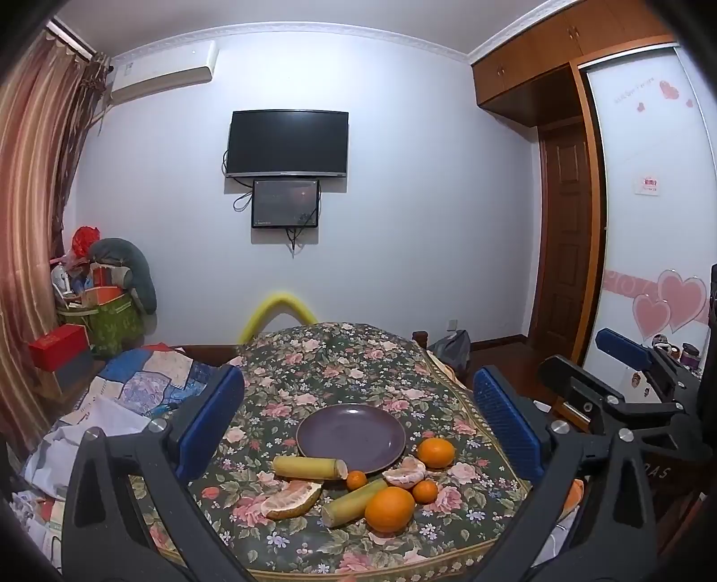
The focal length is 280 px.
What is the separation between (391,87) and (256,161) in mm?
1087

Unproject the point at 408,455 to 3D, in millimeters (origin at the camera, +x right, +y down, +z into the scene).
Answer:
(85, 288, 409)

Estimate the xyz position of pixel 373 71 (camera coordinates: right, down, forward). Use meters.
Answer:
(0.102, -1.547, 1.510)

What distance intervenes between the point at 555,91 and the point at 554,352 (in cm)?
203.8

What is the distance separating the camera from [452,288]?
6.564 feet

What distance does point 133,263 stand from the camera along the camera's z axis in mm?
1258

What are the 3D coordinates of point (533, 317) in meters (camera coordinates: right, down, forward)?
(1.584, 0.262, 2.145)

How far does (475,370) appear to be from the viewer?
1851mm

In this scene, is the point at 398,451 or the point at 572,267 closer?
the point at 398,451

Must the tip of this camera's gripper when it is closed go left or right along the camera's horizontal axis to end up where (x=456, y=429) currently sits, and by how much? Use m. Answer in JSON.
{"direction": "right", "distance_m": 0.199}

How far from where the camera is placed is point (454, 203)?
6.091 ft

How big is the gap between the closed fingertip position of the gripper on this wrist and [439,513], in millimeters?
329

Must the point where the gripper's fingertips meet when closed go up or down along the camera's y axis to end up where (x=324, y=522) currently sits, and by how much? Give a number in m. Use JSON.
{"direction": "down", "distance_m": 0.265}

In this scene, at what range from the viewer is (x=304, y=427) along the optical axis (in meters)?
0.465

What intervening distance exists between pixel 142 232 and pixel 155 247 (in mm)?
149

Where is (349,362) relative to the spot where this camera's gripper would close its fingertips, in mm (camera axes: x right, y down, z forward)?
(-30, 181, 652)

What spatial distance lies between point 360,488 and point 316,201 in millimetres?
1498

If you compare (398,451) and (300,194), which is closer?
(398,451)

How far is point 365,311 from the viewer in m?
1.858

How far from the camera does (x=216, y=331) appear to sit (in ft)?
5.313

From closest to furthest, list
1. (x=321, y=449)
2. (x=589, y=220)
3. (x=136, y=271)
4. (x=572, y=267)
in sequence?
(x=321, y=449)
(x=136, y=271)
(x=589, y=220)
(x=572, y=267)

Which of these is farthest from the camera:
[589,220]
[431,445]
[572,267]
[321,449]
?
[572,267]

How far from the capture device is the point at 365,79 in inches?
59.53

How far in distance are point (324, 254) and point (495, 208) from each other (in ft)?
4.585

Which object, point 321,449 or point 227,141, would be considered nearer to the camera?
point 321,449

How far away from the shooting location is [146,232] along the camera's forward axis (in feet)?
4.489

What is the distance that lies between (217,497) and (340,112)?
1851 millimetres
